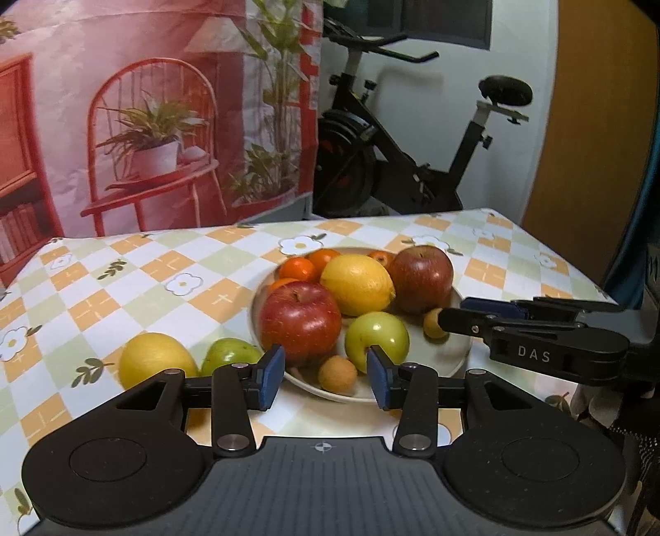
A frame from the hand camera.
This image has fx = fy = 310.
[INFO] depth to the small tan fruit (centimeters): 20.0
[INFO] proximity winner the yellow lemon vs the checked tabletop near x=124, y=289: yellow lemon
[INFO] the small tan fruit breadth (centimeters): 2.8
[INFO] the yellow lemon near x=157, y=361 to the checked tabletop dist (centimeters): 18.6
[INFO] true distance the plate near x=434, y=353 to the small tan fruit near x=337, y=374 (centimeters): 9.8
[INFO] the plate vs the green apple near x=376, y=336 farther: plate
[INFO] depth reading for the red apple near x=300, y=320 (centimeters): 20.3
